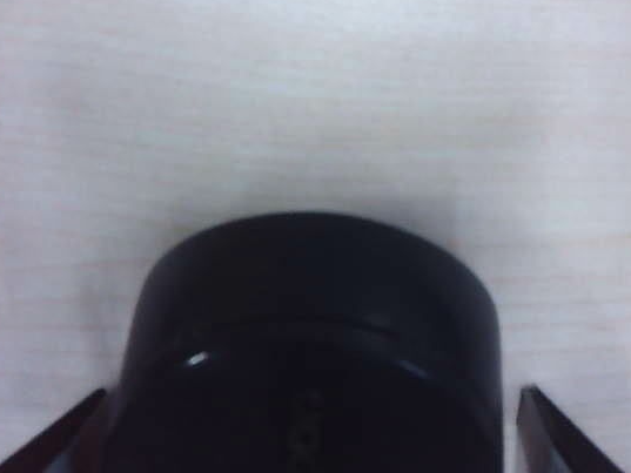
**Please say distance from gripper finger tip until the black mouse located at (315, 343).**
It's 3.2 cm.

